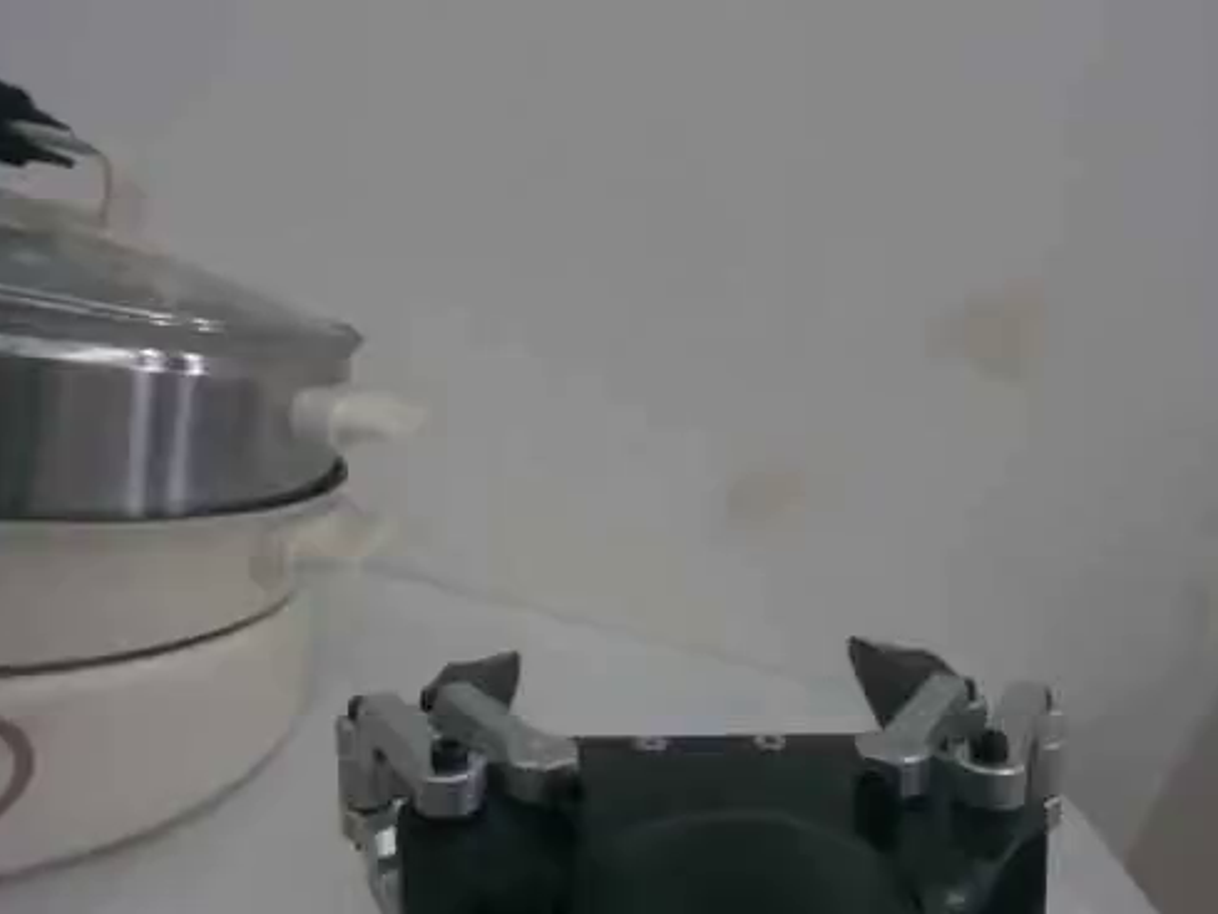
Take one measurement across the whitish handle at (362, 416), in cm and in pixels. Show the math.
Actual size ≈ 5.9 cm
Edges: (294, 422), (423, 411)
Size in pixels = √((423 - 294)² + (422 - 411)²) = 129 px
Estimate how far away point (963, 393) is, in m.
0.615
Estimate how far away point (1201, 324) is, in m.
0.597
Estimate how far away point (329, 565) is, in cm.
34.4
